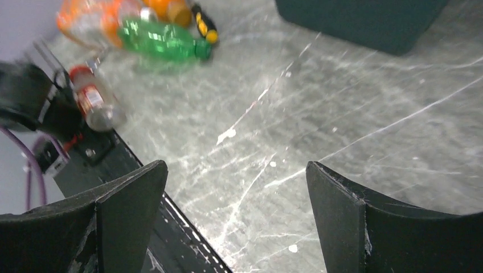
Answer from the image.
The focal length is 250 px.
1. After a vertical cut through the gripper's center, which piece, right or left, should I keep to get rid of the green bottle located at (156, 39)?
right
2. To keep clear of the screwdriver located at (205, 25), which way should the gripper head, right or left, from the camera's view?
right
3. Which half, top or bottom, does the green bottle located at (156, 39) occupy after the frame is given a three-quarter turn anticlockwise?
top
